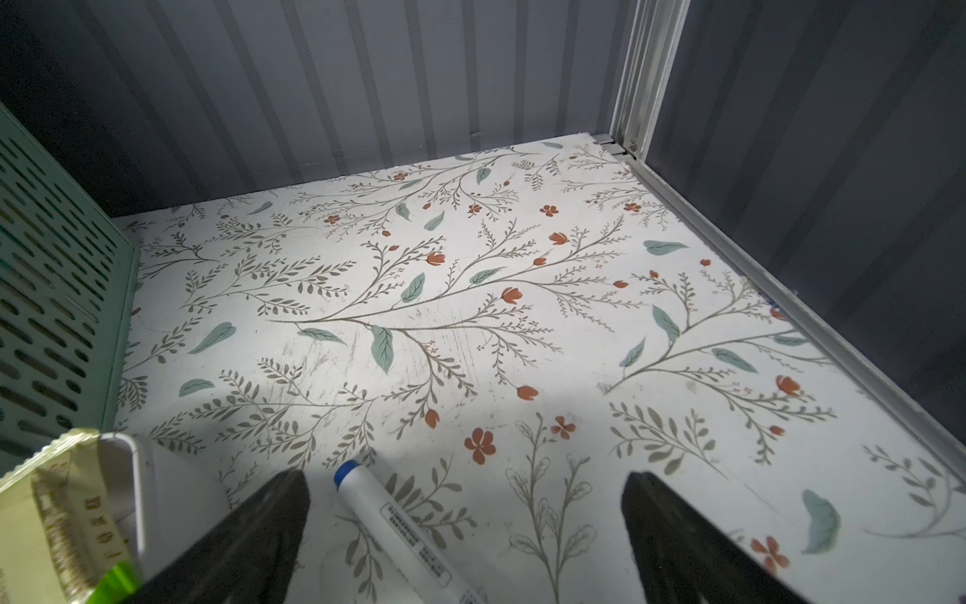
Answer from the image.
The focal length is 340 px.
the yellow packet at (68, 492) horizontal offset from tool tip: 14.5cm left.
forward reach from the jaw tips to the yellow packet at (68, 492): 1.6cm.
the yellow packet at (68, 492) vertical misalignment, end effector frame: 2.6cm down.
